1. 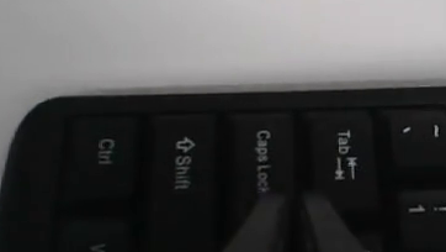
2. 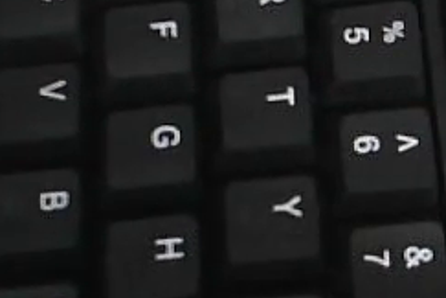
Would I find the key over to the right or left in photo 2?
Right.

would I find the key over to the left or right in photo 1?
Left.

